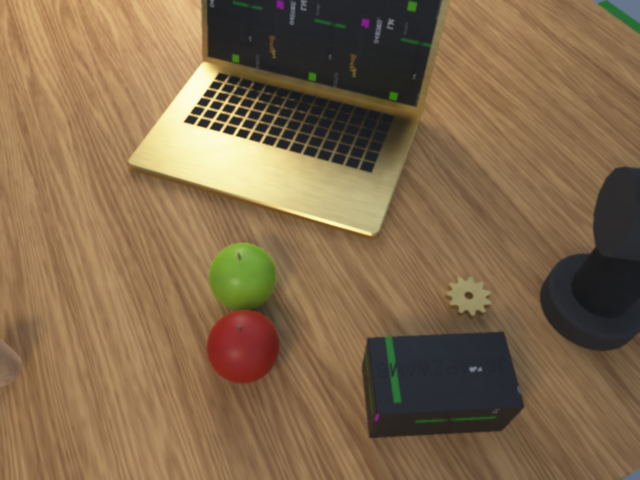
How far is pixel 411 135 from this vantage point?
73.0 centimetres

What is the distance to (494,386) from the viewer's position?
47.1 centimetres

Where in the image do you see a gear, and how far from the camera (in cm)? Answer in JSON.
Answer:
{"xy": [465, 303], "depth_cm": 58.8}

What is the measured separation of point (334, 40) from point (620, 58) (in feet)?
1.522

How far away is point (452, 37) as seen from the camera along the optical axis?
87.8 centimetres

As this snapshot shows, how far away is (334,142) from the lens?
71.8 cm

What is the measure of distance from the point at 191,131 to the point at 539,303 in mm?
478

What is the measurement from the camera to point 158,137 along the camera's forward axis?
0.719 metres

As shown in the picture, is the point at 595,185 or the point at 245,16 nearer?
the point at 595,185

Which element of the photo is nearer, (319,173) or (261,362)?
(261,362)

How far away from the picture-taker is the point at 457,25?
898 mm

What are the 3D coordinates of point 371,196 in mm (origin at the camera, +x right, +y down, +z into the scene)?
(62, -53, 667)

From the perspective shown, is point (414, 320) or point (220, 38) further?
point (220, 38)

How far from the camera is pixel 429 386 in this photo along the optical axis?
47.0 centimetres

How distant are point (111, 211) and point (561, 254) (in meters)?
0.534

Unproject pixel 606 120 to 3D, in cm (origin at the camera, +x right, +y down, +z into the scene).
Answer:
(40.2, -16.8, 77.1)

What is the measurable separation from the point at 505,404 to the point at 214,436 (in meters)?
0.262

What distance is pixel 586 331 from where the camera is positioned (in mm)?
544
